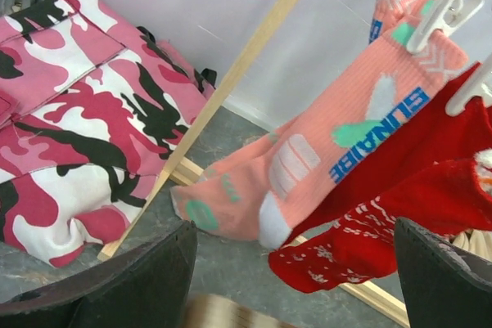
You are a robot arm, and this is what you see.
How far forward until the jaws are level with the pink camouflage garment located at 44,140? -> 17.9 cm
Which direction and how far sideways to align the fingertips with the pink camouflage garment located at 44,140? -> 25.4 cm left
